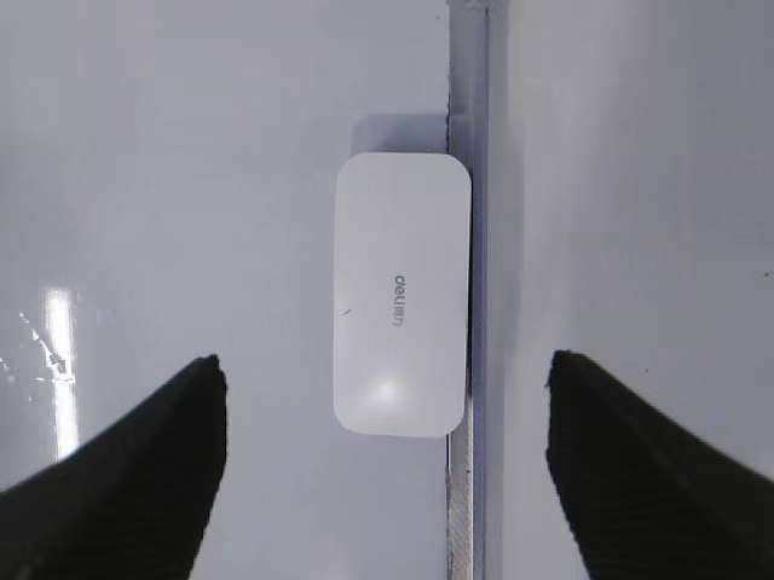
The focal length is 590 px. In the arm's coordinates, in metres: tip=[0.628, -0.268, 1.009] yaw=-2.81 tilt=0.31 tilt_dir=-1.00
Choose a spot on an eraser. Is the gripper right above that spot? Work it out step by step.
Eraser: at (402, 296)
Going straight down, the gripper lands at: (402, 285)
Offset right in the picture ~ 0.000 m
Offset up in the picture ~ -0.005 m
Picture right, in the arm's axes = (cos(yaw), sin(yaw)) = (cos(-2.81), sin(-2.81)) = (-0.946, -0.326)
Picture up, in the arm's axes = (-sin(yaw), cos(yaw)) = (0.326, -0.946)
Move = offset right * picture right + offset up * picture up = 0.000 * (-0.946, -0.326) + (-0.005) * (0.326, -0.946) = (-0.002, 0.005) m
Target = tip + move = (0.628, -0.268) + (-0.002, 0.005) = (0.626, -0.263) m
Distance to move = sqrt((-0.002)**2 + 0.005**2) = 0.005 m
Lined up (within 0.02 m)? 0.005 < 0.02, so yes
